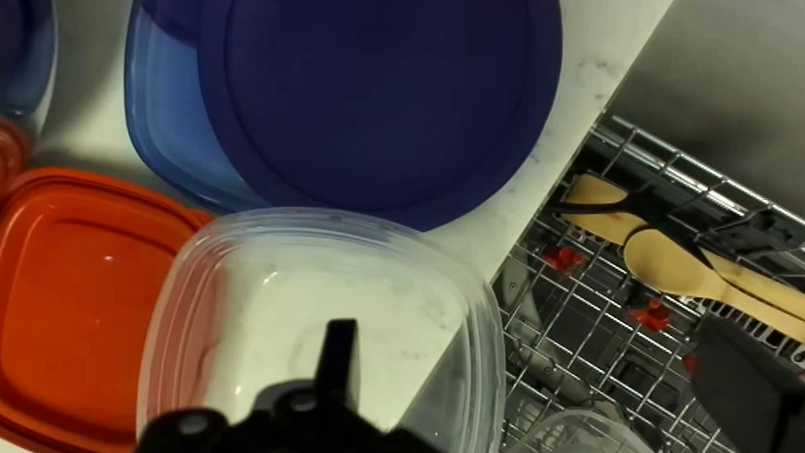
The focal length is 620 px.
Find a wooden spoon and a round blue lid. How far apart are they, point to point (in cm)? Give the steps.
Wooden spoon: pixel (661, 264), depth ~ 65.5 cm
Round blue lid: pixel (379, 80), depth ~ 32.4 cm
Difference in the image plane ~ 29.1 cm
Depth difference = 65.5 - 32.4 = 33.1 cm
Distance = sqrt(difference in the image plane**2 + depth difference**2) = sqrt(29.1**2 + 33.1**2) = 44.1 cm
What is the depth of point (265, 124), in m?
0.334
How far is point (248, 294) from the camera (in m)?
0.348
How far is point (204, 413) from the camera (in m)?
0.110
